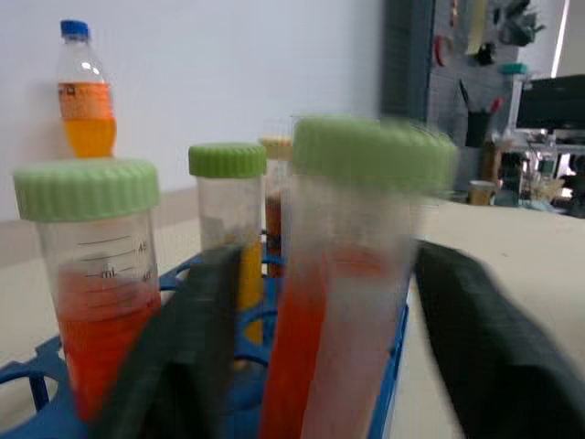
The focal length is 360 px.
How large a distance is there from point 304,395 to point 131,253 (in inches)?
2.47

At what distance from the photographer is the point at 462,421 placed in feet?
0.230

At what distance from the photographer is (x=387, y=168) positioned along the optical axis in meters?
0.071

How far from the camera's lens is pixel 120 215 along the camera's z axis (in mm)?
96

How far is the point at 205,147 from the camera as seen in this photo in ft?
0.491

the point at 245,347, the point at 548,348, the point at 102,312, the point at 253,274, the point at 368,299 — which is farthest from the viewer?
the point at 253,274

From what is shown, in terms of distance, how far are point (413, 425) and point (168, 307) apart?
0.133 metres

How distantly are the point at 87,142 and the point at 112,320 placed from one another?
0.418 meters

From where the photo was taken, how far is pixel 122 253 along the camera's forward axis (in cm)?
10.2

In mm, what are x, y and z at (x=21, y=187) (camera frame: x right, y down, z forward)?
(-67, -8, 88)

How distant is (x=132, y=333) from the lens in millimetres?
109

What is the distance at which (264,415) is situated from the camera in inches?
4.01

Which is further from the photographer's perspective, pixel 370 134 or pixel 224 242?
pixel 224 242

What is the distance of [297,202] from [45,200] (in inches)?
2.44

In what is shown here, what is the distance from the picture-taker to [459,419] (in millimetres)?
71

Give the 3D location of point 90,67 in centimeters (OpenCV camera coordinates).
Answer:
(-25.2, -19.0, 44.7)

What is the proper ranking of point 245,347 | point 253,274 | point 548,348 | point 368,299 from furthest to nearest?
point 253,274 → point 245,347 → point 368,299 → point 548,348

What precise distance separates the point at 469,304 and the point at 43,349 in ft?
0.494

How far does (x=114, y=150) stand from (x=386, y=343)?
56.5 cm

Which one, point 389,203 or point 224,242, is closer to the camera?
point 389,203

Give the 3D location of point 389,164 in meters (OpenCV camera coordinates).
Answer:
(0.019, -0.011, 0.071)

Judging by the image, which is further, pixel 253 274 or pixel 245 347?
pixel 253 274

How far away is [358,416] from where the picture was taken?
9.4 cm
